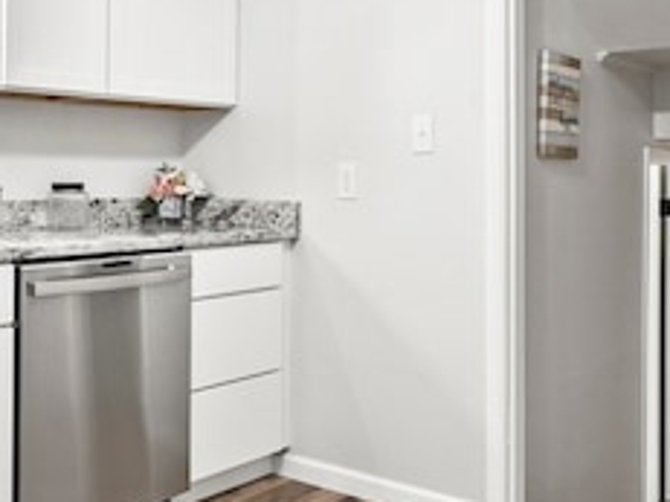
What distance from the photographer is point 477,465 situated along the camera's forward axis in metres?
2.95

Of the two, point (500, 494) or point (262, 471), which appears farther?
point (262, 471)

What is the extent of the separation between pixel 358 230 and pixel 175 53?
94 cm

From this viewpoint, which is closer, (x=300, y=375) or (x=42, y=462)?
(x=42, y=462)

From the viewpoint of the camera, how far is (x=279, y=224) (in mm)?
3382

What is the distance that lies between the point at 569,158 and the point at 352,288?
2.94ft

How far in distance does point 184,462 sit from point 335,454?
58 centimetres

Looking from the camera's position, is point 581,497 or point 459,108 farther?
point 581,497

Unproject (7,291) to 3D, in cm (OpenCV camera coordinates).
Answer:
(-89, 11, 248)

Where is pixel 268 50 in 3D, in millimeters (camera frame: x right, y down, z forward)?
(-254, -761, 3435)

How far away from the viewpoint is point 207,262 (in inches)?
121

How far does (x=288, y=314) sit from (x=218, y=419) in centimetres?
48

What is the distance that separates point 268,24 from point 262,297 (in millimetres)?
1031

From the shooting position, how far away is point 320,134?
3.29 m

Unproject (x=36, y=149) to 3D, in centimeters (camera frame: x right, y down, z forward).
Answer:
(-106, -36, 323)

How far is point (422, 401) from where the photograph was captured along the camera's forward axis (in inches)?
121

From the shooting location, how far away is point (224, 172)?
3.60 meters

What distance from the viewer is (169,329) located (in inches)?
115

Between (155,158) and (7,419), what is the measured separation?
55.9 inches

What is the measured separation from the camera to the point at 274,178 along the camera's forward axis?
11.3ft

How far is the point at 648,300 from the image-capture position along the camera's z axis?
3786mm
